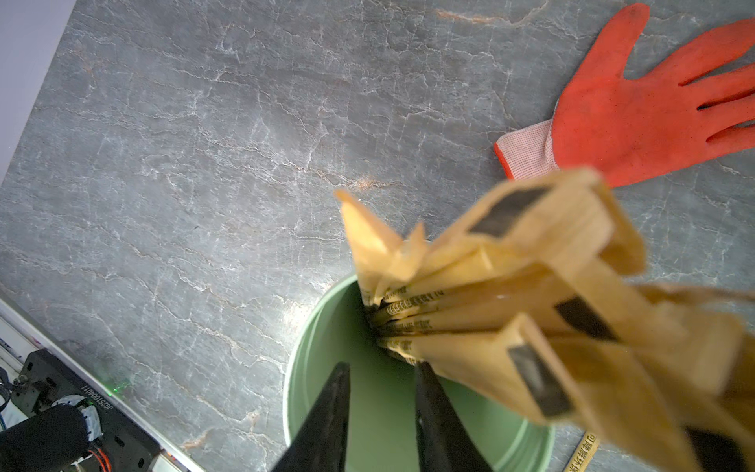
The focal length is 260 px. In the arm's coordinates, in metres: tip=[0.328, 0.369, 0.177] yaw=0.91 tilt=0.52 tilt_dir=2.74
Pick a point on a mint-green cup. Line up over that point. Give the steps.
Mint-green cup: at (515, 443)
Where the gripper would land: (404, 292)
Gap right in the picture ~ 0.054 m
Gap up in the picture ~ -0.034 m
Picture right, in the arm's axes = (cos(yaw), sin(yaw)) = (cos(0.91), sin(0.91)) = (0.614, 0.790)
Picture up, in the arm's axes = (-sin(yaw), cos(yaw)) = (-0.790, 0.614)
Move = gap right * picture right + gap up * picture up = 0.054 * (0.614, 0.790) + (-0.034) * (-0.790, 0.614) = (0.060, 0.022) m
New position = tip + move = (0.328, 0.369) + (0.060, 0.022) = (0.388, 0.391) m
Length of the move = sqrt(0.060**2 + 0.022**2) = 0.064 m
Lined up before the move (within 0.02 m)? 0.064 >= 0.02, so no
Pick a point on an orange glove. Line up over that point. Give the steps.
Orange glove: at (641, 128)
Where the gripper would land: (404, 292)
Gap right in the picture ~ 0.193 m
Gap up in the picture ~ 0.133 m
Picture right, in the arm's axes = (cos(yaw), sin(yaw)) = (cos(0.91), sin(0.91)) = (0.614, 0.790)
Picture up, in the arm's axes = (-sin(yaw), cos(yaw)) = (-0.790, 0.614)
Move = gap right * picture right + gap up * picture up = 0.193 * (0.614, 0.790) + 0.133 * (-0.790, 0.614) = (0.013, 0.234) m
New position = tip + move = (0.328, 0.369) + (0.013, 0.234) = (0.341, 0.603) m
Length of the move = sqrt(0.013**2 + 0.234**2) = 0.234 m
Lined up before the move (within 0.02 m)? 0.234 >= 0.02, so no
